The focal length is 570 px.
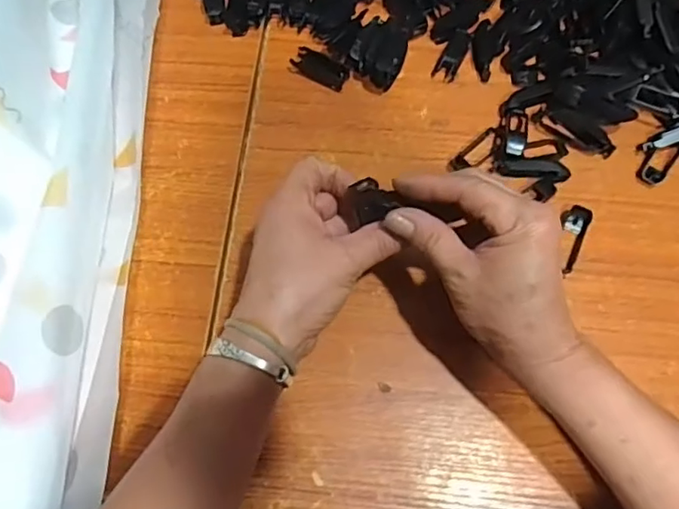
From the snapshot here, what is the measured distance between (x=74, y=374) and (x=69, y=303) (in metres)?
0.046

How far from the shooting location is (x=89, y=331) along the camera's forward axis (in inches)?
15.27

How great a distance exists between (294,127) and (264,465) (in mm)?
253

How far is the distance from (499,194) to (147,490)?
0.238m

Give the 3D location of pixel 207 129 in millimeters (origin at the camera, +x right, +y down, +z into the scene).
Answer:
(-107, -101, 454)

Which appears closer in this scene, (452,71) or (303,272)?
(303,272)

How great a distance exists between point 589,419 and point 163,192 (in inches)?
12.83

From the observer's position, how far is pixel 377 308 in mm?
401

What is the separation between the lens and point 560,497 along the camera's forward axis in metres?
0.361

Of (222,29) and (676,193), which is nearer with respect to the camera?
(676,193)

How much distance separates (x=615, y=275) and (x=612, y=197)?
2.45 inches

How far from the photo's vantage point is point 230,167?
44.2 centimetres

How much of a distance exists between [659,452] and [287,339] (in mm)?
198

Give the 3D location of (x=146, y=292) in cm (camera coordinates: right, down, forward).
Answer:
(-13.9, 2.8, 40.8)

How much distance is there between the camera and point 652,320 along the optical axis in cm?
40.2

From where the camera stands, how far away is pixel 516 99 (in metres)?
0.449

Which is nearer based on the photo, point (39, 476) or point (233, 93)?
point (39, 476)

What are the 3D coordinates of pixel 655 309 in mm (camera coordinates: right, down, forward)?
(221, 38, 405)

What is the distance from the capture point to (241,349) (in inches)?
11.92

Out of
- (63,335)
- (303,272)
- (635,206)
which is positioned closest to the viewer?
(303,272)

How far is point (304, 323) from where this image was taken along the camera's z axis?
1.038ft

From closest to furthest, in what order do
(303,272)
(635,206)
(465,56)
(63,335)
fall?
(303,272) → (63,335) → (635,206) → (465,56)

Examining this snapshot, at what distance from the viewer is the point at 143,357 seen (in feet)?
1.284
